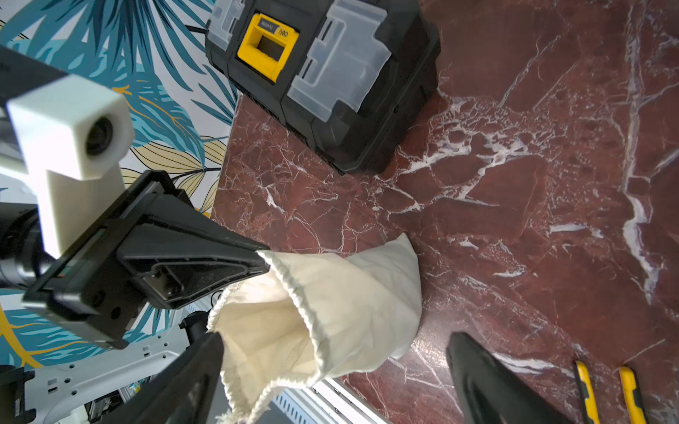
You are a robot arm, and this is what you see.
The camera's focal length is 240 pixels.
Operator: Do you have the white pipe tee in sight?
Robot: No.
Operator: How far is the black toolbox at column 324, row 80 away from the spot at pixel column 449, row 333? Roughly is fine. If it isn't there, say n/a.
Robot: Around 0.38 meters.
